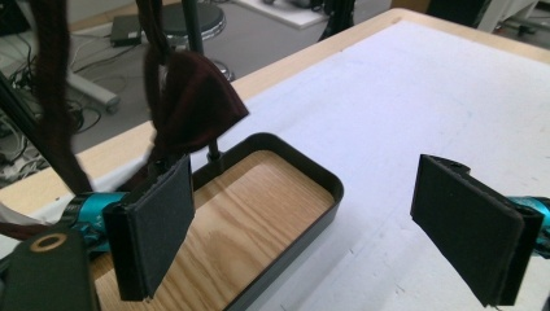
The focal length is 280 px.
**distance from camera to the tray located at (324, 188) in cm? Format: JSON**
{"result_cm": 23.9}

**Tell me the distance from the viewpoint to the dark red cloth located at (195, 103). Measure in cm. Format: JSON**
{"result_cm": 10.8}

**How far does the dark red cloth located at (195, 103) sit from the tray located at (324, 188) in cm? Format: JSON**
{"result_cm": 15.8}

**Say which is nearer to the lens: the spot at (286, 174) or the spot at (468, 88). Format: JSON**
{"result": "spot at (286, 174)"}

